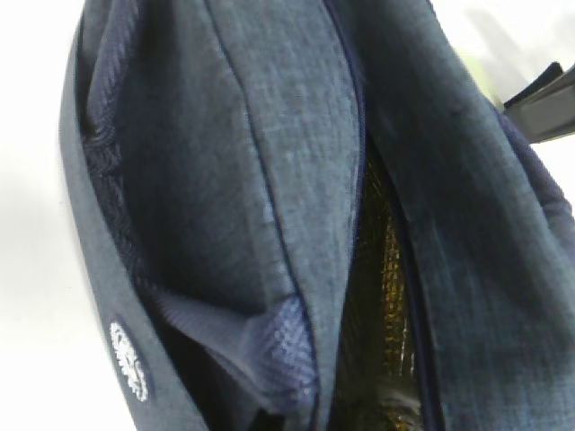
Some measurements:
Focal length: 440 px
Of the spot at pixel (27, 258) and the spot at pixel (507, 33), the one with the larger depth is the spot at pixel (507, 33).
In this image, the depth of the spot at pixel (48, 349) is roughly 26.3 cm.
Depth comparison of the spot at pixel (39, 334) and the spot at pixel (534, 28): the farther is the spot at pixel (534, 28).
The scene depth at the spot at pixel (39, 334) is 26.3 cm.
The spot at pixel (534, 28) and the spot at pixel (27, 258) are 49.0 cm apart.
The range from the camera to the spot at pixel (35, 254) is 27.4 cm.
